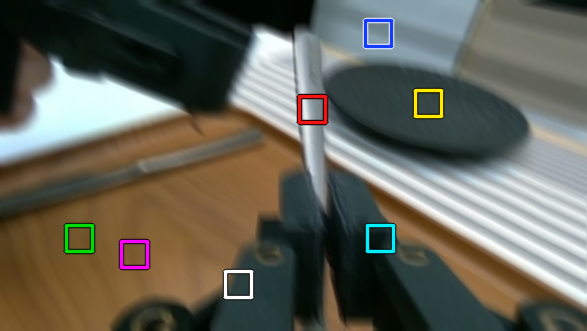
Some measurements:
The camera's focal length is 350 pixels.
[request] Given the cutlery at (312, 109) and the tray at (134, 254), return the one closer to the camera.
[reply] cutlery
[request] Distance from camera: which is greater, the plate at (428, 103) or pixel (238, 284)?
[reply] plate at (428, 103)
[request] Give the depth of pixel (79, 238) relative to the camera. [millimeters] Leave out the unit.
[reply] 186
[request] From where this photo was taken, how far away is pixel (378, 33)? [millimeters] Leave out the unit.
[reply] 1498
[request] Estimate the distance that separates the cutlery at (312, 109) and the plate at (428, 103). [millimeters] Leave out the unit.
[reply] 311
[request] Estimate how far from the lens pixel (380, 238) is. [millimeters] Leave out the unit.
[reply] 74
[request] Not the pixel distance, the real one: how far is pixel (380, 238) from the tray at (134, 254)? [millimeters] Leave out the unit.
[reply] 153
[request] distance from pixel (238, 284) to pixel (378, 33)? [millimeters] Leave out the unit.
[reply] 1596
